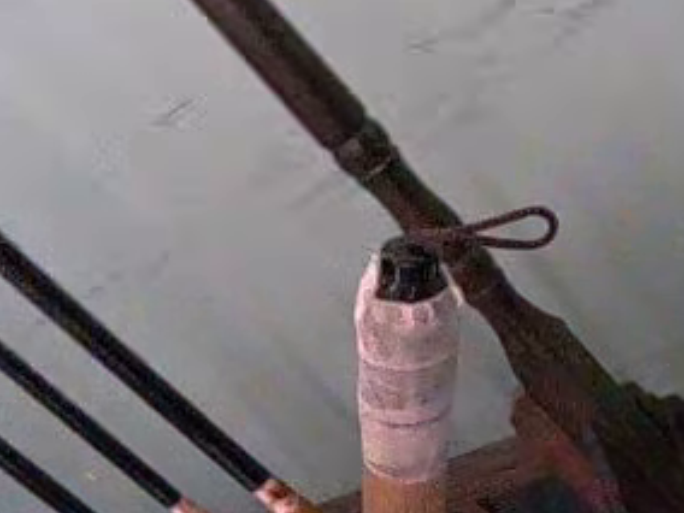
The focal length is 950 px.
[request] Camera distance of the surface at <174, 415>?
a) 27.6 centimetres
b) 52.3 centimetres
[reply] a)
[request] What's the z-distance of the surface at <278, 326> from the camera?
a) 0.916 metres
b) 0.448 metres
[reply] b)
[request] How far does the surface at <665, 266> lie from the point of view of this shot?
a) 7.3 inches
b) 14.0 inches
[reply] b)
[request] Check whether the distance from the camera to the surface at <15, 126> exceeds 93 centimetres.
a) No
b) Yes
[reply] a)
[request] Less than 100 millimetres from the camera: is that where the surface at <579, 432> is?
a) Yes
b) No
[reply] b)
